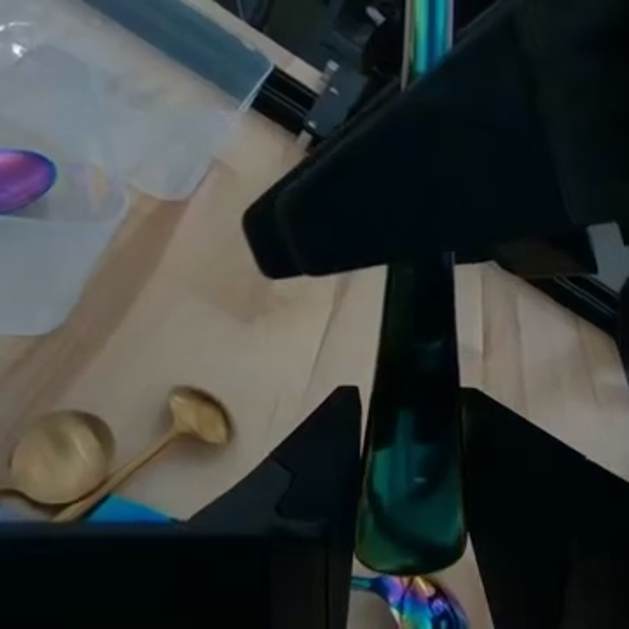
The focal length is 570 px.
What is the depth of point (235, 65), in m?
0.529
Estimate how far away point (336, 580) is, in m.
0.071
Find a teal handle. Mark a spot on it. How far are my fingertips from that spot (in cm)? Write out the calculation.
Where the fingertips would meet: pixel (414, 418), depth ~ 11.0 cm
Teal handle: pixel (409, 402), depth ~ 8.9 cm
Forward = object depth - fingertip depth = 8.9 - 11.0 = -2.1 cm
Right of the fingertips ~ -0.3 cm
Down from the fingertips ~ -0.6 cm
Total distance = sqrt(forward**2 + right**2 + down**2) = sqrt((-2.1)**2 + (-0.3)**2 + (-0.6)**2) = 2.2 cm
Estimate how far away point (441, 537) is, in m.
0.088
